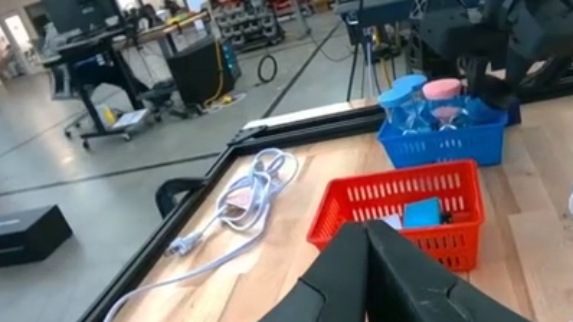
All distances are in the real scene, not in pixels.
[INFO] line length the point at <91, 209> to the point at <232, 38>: 2.72 metres
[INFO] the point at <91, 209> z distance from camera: 3.16 metres
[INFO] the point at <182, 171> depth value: 3.22 metres
